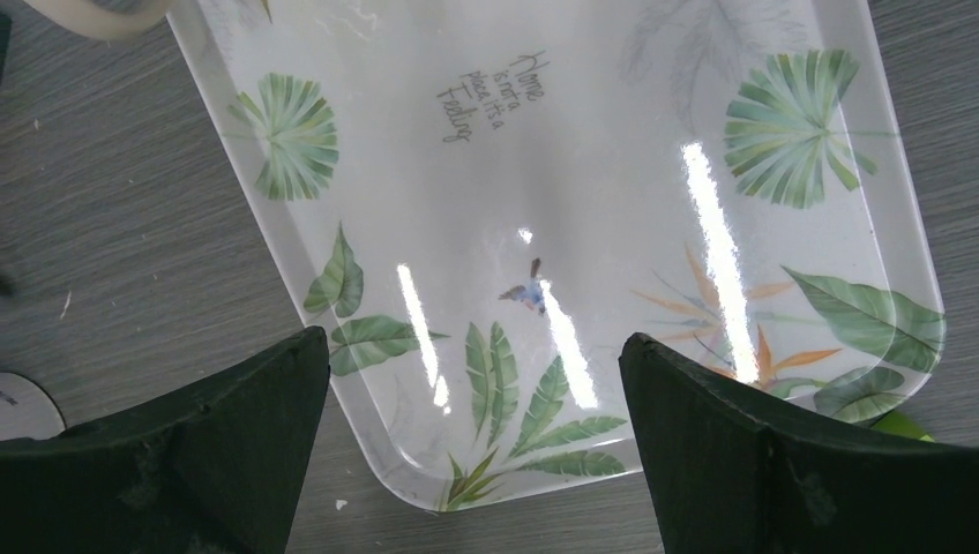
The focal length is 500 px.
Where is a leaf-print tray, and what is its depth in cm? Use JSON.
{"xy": [552, 176], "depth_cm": 25.6}
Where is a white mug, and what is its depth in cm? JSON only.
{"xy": [106, 25], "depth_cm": 17.9}
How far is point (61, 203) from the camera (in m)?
0.332
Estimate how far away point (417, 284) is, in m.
0.285
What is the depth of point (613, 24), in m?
0.234
